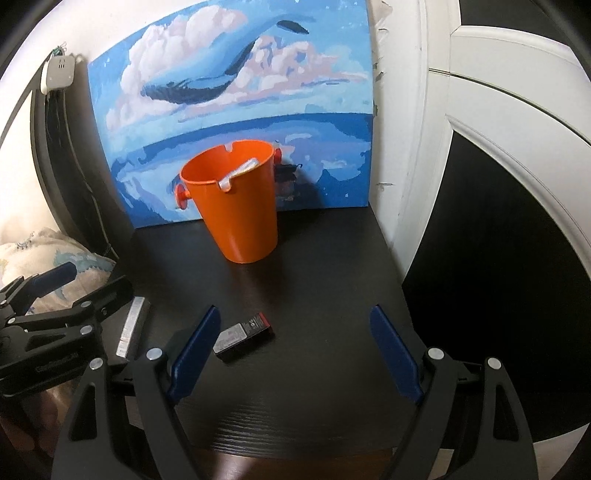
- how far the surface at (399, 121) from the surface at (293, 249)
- About 287mm.
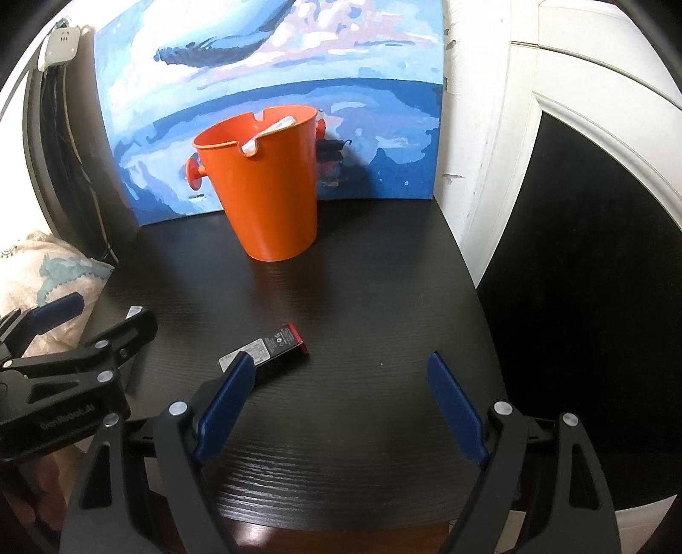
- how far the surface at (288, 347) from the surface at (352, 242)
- About 150mm.
